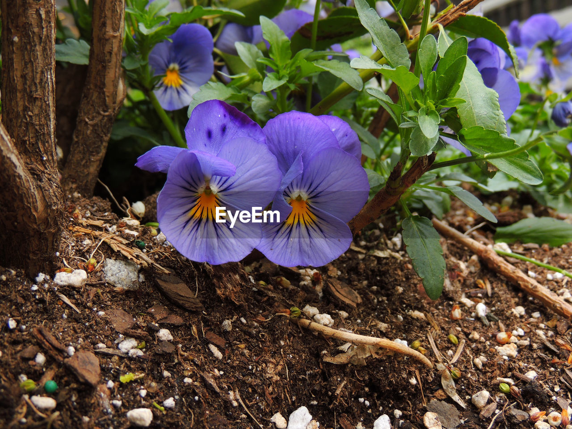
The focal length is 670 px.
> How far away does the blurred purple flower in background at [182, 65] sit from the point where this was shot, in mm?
About 264 mm.
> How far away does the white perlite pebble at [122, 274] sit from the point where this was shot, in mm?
About 200 mm.
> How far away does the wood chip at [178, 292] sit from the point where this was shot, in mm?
About 200 mm.
